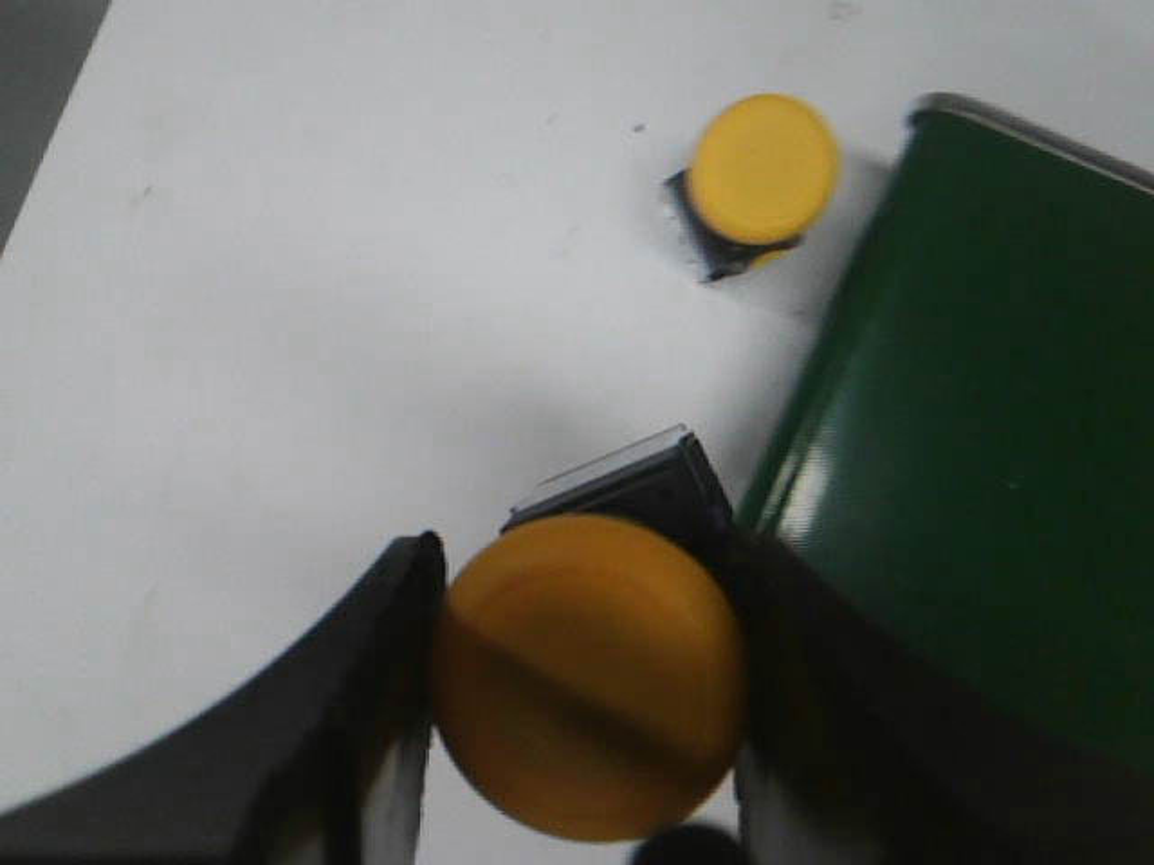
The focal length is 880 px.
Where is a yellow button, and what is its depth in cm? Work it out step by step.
Location: (763, 172)
Endpoints: (708, 225), (818, 115)
Size in pixels = sqrt((818 - 708)**2 + (225 - 115)**2) = 156 px
Real size ~ 4.0 cm
Distance from the camera = focal length * real size / size in pixels = 880 * 4.0 / 156 = 22.6 cm
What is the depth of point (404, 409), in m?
0.306
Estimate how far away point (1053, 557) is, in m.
0.235
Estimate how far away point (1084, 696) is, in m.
0.234
